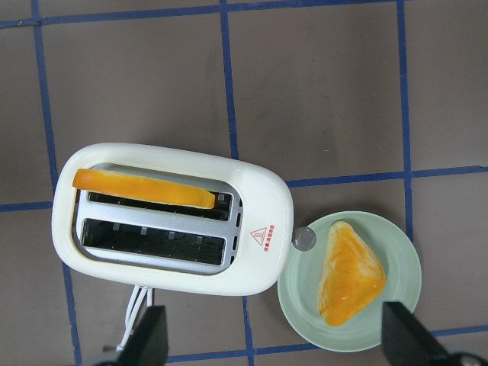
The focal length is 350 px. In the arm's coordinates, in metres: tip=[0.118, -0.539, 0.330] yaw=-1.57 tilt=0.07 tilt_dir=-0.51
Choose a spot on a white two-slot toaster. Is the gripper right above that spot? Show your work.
White two-slot toaster: at (260, 199)
Going straight down, the gripper lands at: (253, 240)
Offset right in the image: about 0.007 m
Offset up in the image: about 0.038 m
Image right, in the arm's axes = (cos(yaw), sin(yaw)) = (cos(-1.57), sin(-1.57)) = (0.001, -1.000)
Image up, in the arm's axes = (-sin(yaw), cos(yaw)) = (1.000, 0.001)
Move = offset right * image right + offset up * image up = 0.007 * (0.001, -1.000) + 0.038 * (1.000, 0.001) = (0.038, -0.007) m
Goal = tip + move = (0.118, -0.539) + (0.038, -0.007) = (0.156, -0.546) m
Length of the move = sqrt(0.038^2 + (-0.007)^2) = 0.039 m
Lined up (within 0.02 m)? 0.039 >= 0.02, so no
